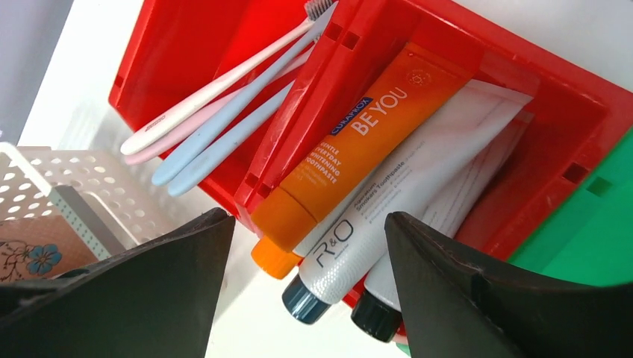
fingertips to the red bin at (186, 45) along approach axis: 13.4 cm
the orange tube at (358, 142) along-axis offset from fingertips: 4.2 cm
tool tip to the white tube at (396, 194): 5.4 cm
the red bin at (186, 45) lateral side relative to the gripper: left
the orange tube at (358, 142) sideways distance from gripper: right 2.6 cm
